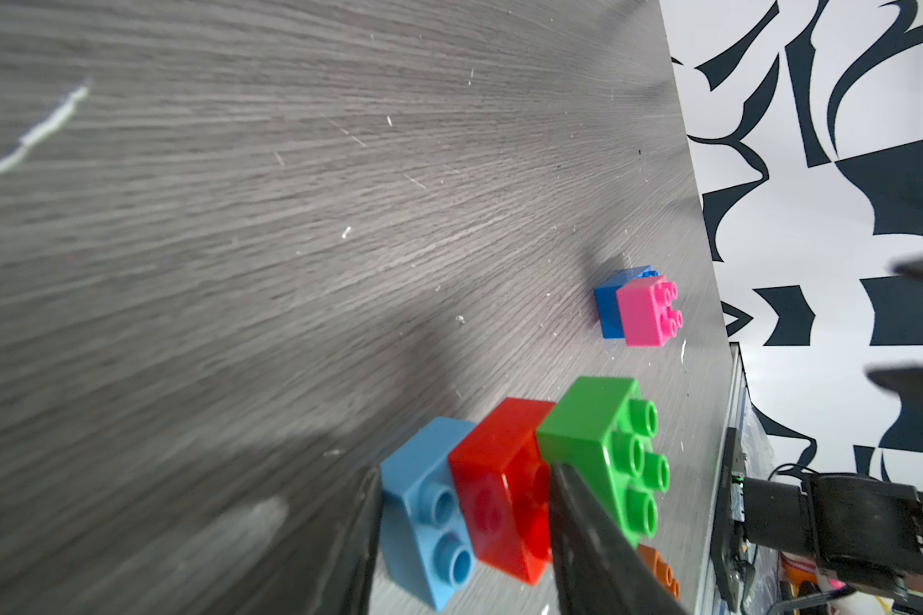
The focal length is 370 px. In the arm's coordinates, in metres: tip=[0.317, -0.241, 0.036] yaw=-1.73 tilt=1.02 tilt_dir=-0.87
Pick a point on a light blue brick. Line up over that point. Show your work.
Light blue brick: pixel (423, 510)
Going straight down, the gripper lands at: (455, 489)
Offset right in the picture ≈ -0.015 m
Offset up in the picture ≈ 0.000 m
Picture right, in the arm's axes = (cos(yaw), sin(yaw)) = (cos(-1.73), sin(-1.73)) = (-0.159, -0.987)
Picture up, in the arm's axes = (-sin(yaw), cos(yaw)) = (0.987, -0.159)
Move = offset right · picture right + offset up · picture up = -0.015 · (-0.159, -0.987) + 0.000 · (0.987, -0.159) = (0.002, 0.015) m
Target = tip + move = (0.317, -0.241) + (0.002, 0.015) = (0.319, -0.226) m
Distance to move = √(0.002² + 0.015²) = 0.015 m
Lined up before moving (within 0.02 m)? 0.015 < 0.02, so yes
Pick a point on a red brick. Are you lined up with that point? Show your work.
Red brick: pixel (497, 494)
Going straight down, the gripper lands at: (455, 489)
Offset right in the picture ≈ -0.003 m
Offset up in the picture ≈ 0.002 m
Picture right, in the arm's axes = (cos(yaw), sin(yaw)) = (cos(-1.73), sin(-1.73)) = (-0.159, -0.987)
Picture up, in the arm's axes = (-sin(yaw), cos(yaw)) = (0.987, -0.159)
Move = offset right · picture right + offset up · picture up = -0.003 · (-0.159, -0.987) + 0.002 · (0.987, -0.159) = (0.002, 0.003) m
Target = tip + move = (0.317, -0.241) + (0.002, 0.003) = (0.319, -0.238) m
Distance to move = √(0.002² + 0.003²) = 0.004 m
Lined up (within 0.02 m)? 0.004 < 0.02, so yes
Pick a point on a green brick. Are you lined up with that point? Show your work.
Green brick: pixel (600, 448)
Going straight down, the gripper lands at: (455, 489)
Offset right in the picture ≈ 0.011 m
Offset up in the picture ≈ 0.012 m
Picture right, in the arm's axes = (cos(yaw), sin(yaw)) = (cos(-1.73), sin(-1.73)) = (-0.159, -0.987)
Picture up, in the arm's axes = (-sin(yaw), cos(yaw)) = (0.987, -0.159)
Move = offset right · picture right + offset up · picture up = 0.011 · (-0.159, -0.987) + 0.012 · (0.987, -0.159) = (0.010, -0.013) m
Target = tip + move = (0.317, -0.241) + (0.010, -0.013) = (0.327, -0.254) m
Distance to move = √(0.010² + (-0.013)²) = 0.016 m
Lined up (within 0.02 m)? 0.016 < 0.02, so yes
